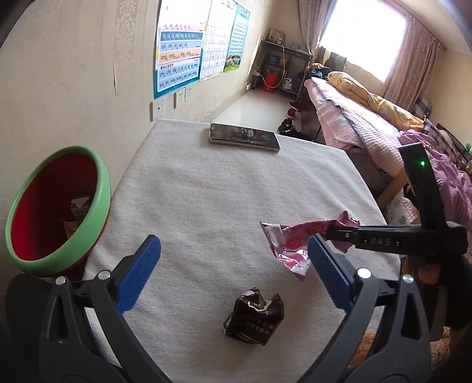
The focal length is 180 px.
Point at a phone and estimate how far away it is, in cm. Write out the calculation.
Pixel: (243, 140)
Edges: (209, 132), (278, 141)
Apparent size = √((278 − 209)² + (141 − 132)²) = 70 px
Physical size ≈ 16.0 cm
Distance = focal length × physical size ÷ apparent size = 180 × 16.0 ÷ 70 = 41.1 cm
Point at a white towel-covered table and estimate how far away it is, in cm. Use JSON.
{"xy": [221, 200], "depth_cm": 27.3}
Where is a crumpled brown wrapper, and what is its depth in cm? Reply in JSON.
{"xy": [255, 320], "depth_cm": 14.0}
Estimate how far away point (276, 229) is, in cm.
20.2
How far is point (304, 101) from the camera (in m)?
1.787
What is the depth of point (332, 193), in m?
0.334
